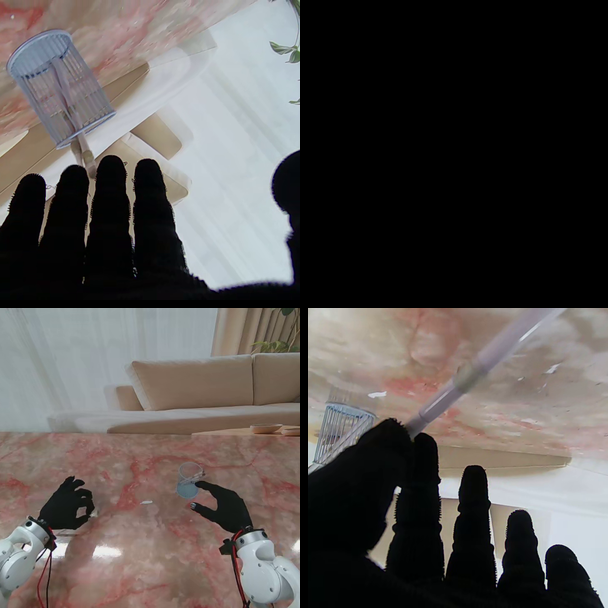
Estimate the extra distance from the camera to the surface at [104, 128] compared with the holder at [60, 88]. Use a full sentence. Depth-wise, the surface at [104, 128] exceeds the holder at [60, 88] by 32.2 centimetres.
Estimate the extra distance from the camera to the surface at [285, 34] compared with the surface at [52, 126]. Use a full sentence. Depth-wise, the surface at [285, 34] exceeds the surface at [52, 126] by 70.4 centimetres.
Estimate the extra distance from the camera to the surface at [209, 239] compared with the surface at [74, 84]. Use a full sentence. Depth-wise, the surface at [209, 239] exceeds the surface at [74, 84] by 37.0 centimetres.
Estimate the extra distance from the camera to the surface at [250, 88] compared with the surface at [231, 170]. Use a full sentence. Depth-wise, the surface at [250, 88] exceeds the surface at [231, 170] by 11.2 centimetres.
Estimate the distance that separates the holder at [60, 88] and the surface at [209, 239]. Use a full sentence. The holder at [60, 88] and the surface at [209, 239] are 54.0 centimetres apart.
